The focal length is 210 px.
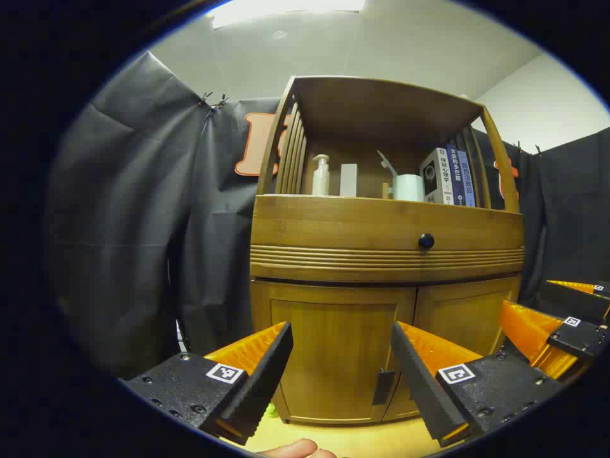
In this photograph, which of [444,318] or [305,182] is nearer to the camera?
[444,318]

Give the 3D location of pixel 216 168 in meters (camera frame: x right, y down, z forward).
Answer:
(-0.355, -0.261, 0.718)

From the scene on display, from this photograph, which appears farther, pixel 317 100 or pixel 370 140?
pixel 370 140

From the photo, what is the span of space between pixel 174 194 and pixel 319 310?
1.964ft

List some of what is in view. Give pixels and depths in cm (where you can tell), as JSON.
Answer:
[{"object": "floor", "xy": [350, 439]}, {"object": "bottle", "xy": [320, 175], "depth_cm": 55.2}, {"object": "cup", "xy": [408, 187], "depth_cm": 41.5}, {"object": "wooden shoe cabinet", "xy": [382, 222], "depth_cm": 27.5}]

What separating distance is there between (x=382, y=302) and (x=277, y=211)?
22.0 centimetres

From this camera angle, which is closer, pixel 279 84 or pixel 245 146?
pixel 245 146

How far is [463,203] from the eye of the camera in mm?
419

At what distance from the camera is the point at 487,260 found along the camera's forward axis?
241mm

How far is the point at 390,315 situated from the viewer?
26.5 centimetres

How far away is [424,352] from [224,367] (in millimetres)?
104

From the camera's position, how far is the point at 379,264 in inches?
10.68

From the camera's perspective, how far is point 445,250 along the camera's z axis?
0.258 m

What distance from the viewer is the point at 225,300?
65.2cm

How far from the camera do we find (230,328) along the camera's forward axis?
65.5cm

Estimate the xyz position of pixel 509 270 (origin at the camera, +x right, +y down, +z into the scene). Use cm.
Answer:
(38.0, 9.1, 22.8)

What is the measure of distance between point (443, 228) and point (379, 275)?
132 mm

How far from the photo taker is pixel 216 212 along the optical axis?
2.246 ft
